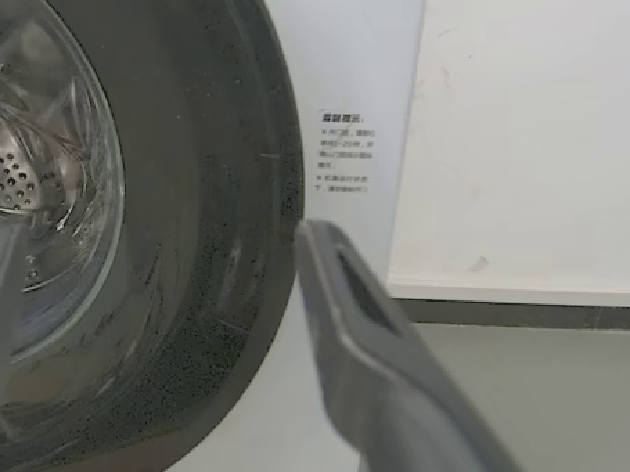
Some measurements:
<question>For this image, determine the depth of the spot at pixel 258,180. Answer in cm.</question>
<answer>34.1 centimetres</answer>
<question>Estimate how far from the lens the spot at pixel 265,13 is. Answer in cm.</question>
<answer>31.5 centimetres</answer>
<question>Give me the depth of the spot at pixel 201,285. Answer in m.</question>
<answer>0.373 metres</answer>
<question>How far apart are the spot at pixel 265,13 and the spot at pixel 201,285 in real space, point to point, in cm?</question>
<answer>14.7 centimetres</answer>
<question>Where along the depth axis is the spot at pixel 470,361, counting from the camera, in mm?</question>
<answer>1055 millimetres</answer>
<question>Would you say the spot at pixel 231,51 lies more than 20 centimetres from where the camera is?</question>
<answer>yes</answer>
